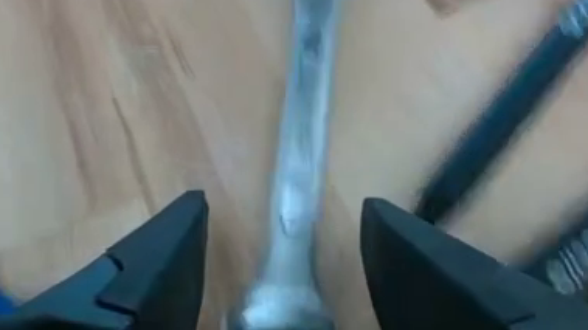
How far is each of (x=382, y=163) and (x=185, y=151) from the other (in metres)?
0.05

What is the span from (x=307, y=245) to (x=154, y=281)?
0.185ft

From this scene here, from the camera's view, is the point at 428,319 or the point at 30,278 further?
the point at 30,278

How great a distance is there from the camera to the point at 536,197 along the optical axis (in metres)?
0.12

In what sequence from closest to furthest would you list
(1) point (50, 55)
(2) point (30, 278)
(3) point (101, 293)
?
(3) point (101, 293) < (2) point (30, 278) < (1) point (50, 55)

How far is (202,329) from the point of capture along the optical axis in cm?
11.3

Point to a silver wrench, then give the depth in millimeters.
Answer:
(298, 129), 128 millimeters

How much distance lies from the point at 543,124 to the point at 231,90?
79 millimetres

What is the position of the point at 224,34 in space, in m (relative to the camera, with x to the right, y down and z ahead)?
(-0.020, -0.037, 0.141)

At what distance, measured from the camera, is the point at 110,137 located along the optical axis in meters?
0.13

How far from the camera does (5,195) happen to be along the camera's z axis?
0.409 ft

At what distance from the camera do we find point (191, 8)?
14.4cm

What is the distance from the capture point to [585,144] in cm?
12.9

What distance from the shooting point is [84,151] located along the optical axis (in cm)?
12.9

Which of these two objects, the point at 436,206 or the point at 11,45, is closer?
the point at 436,206

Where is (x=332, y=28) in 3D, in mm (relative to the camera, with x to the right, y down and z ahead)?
(10, -38, 140)

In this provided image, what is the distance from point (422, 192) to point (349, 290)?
2.8 cm

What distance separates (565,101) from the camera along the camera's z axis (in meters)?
0.13
